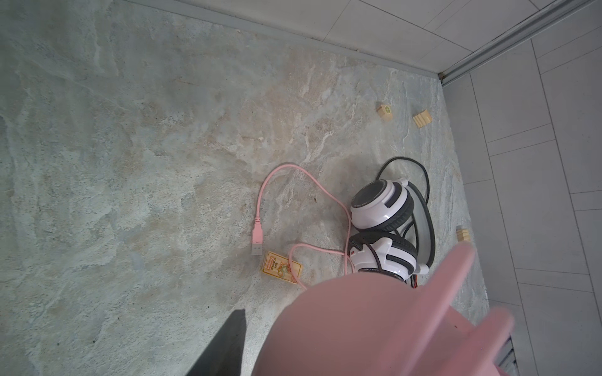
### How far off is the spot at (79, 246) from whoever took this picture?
218 mm

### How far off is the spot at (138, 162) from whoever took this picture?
252 mm

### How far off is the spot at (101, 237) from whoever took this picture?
227 mm

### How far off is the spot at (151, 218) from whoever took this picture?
251 mm

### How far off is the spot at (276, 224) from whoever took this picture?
323 mm

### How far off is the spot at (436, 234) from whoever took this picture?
511 mm

